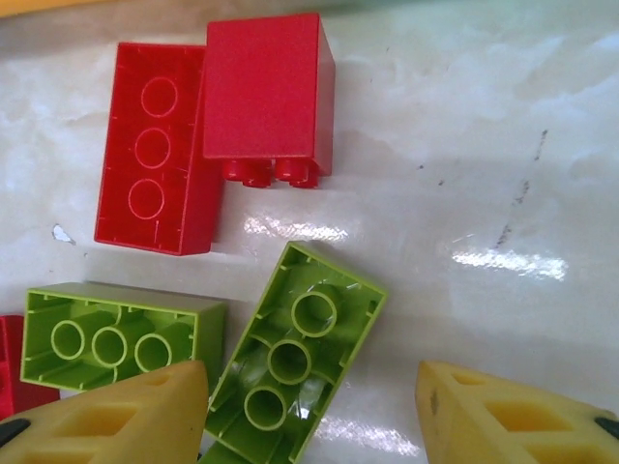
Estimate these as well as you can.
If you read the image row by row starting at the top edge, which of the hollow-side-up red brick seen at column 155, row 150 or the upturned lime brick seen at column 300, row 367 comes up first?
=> the hollow-side-up red brick
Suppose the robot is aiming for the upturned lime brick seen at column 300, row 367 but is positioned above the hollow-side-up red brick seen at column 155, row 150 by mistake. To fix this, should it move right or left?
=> right
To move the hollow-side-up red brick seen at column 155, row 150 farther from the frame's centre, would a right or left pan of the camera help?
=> right
